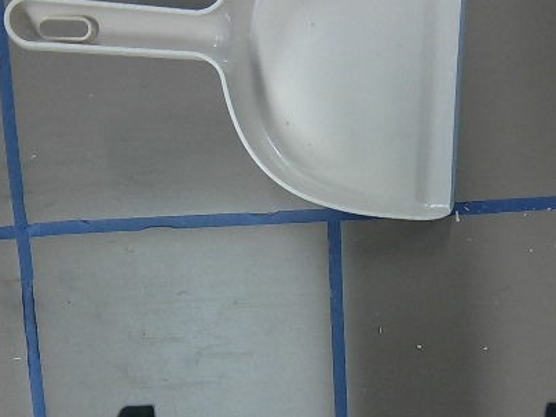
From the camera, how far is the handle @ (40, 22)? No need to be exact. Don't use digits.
fifteen inches
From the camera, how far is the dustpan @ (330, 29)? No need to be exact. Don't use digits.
eighteen inches
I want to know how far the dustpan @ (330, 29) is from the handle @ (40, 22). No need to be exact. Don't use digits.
eight inches
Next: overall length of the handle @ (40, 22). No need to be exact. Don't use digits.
five inches
